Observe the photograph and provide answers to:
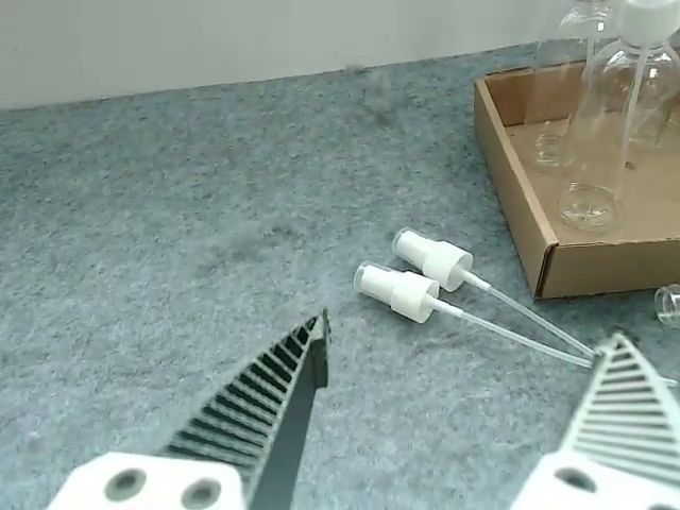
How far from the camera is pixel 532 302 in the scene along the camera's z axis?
24.5 cm

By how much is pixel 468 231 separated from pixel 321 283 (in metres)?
0.092

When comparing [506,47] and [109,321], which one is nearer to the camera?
[109,321]

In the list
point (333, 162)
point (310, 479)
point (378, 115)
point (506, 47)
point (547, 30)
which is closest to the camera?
point (310, 479)

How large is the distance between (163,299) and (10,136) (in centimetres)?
28.6

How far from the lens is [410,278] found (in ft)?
0.791

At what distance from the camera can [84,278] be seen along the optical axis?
30.5 cm

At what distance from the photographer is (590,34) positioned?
243 millimetres

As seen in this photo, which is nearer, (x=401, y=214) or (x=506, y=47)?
(x=401, y=214)

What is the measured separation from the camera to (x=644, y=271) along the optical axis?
0.731 ft

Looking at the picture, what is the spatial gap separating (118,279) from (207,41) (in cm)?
23.6

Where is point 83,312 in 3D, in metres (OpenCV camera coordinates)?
(-0.152, 0.034, 0.286)

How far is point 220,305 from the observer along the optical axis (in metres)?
0.274

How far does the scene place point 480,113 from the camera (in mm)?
308

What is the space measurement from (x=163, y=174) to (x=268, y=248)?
0.412 feet

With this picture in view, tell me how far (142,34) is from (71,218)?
0.181m

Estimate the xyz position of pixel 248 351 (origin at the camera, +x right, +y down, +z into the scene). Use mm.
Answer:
(-48, 50, 251)

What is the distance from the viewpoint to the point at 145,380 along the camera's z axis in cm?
24.9

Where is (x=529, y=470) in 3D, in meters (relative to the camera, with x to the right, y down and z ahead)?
(0.076, 0.087, 0.194)

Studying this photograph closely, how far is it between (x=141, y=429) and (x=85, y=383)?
4.8 centimetres

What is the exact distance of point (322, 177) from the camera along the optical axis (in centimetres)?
33.4

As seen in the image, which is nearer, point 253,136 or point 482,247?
point 482,247

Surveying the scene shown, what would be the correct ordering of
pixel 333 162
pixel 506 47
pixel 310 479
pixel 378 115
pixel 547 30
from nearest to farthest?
pixel 310 479 < pixel 547 30 < pixel 333 162 < pixel 378 115 < pixel 506 47
